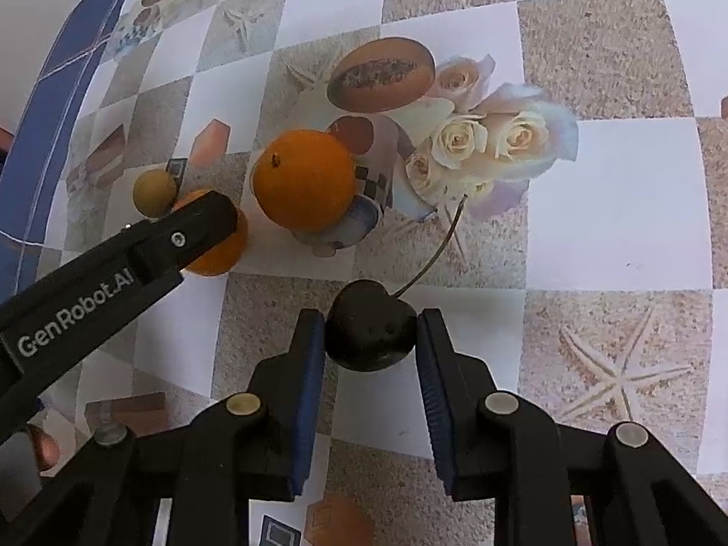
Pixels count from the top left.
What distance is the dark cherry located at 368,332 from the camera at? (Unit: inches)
~4.6 inches
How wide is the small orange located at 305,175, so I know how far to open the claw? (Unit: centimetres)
~4.0 centimetres
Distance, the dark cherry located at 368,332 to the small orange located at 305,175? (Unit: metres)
~0.064 metres
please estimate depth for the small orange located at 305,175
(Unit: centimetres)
~15.5 centimetres
